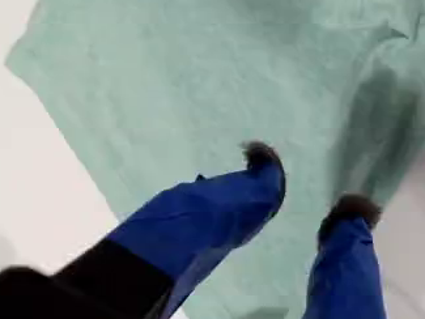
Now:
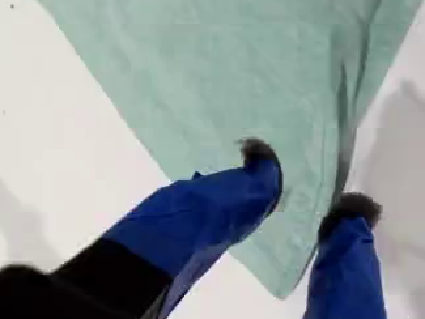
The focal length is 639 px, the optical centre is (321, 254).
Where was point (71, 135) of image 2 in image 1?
[44, 167]
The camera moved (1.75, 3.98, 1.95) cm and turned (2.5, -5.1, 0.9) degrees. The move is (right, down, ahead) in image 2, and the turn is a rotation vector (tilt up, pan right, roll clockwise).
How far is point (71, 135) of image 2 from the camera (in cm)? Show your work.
Match in image 1: (44, 167)
Lens distortion: small
With the camera's turn undone = (44, 167) rotated by (-2.5, 5.1, -0.9) degrees = (109, 201)
Disparity in y = 201 - 135 = 66 px
Pixels from centre = 201 - 254 = -53 px
Depth = (focal length * move down - pixels from centre * move ahead) / disparity = (639 * 3.98 - (-53) * 1.95) / 66 = (2543.22 - (-103.35)) / 66 = 2646.57 / 66 = 40.1 cm
